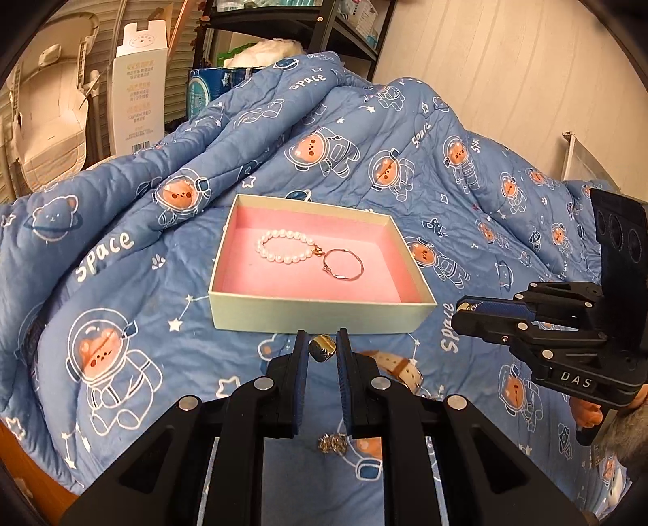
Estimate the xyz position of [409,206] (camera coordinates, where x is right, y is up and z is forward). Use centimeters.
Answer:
(15.9, 12.3, 43.1)

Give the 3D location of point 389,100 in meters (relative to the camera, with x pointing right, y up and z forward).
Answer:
(0.114, 0.297, 0.343)

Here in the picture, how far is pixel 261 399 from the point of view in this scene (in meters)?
0.07

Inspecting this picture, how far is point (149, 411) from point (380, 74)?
1547 millimetres

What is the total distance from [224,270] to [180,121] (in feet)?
2.16

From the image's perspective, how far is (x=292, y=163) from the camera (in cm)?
33.1

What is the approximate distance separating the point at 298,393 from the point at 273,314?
0.12 meters

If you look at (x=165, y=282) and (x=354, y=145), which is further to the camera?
(x=354, y=145)

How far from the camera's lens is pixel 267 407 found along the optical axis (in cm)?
7.1

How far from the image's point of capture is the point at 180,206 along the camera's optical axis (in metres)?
0.25

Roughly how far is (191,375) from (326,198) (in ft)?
1.03

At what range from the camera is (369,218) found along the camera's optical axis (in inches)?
12.36

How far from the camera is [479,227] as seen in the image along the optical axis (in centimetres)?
47.5

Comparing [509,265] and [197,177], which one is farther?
[509,265]

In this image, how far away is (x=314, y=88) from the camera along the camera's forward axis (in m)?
0.34

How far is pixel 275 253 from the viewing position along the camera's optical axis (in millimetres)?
279

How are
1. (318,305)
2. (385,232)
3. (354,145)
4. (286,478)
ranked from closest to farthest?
(286,478)
(318,305)
(385,232)
(354,145)
